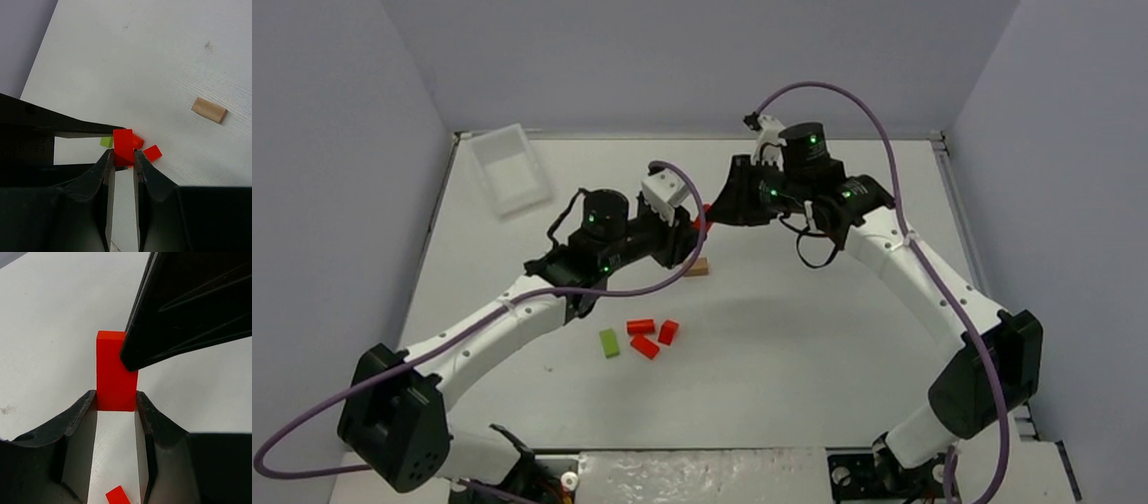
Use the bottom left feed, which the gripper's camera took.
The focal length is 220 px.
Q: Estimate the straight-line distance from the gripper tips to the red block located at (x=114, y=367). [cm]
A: approx. 2.7 cm
